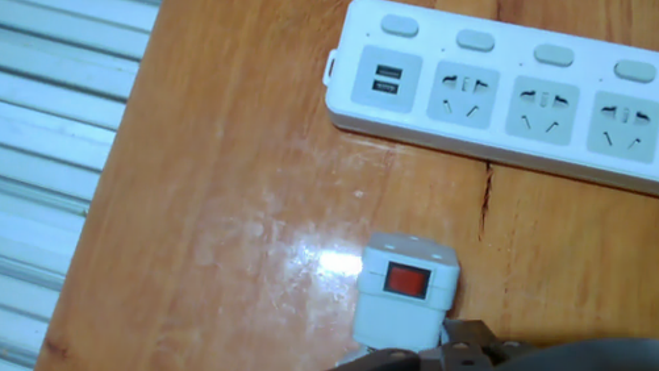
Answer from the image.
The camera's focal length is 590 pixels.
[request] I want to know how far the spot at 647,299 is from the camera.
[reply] 31.3 cm.
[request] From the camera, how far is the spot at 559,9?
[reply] 35.3 cm.
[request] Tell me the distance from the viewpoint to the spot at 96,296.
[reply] 34.7 cm.
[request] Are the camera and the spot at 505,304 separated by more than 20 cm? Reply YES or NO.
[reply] YES.
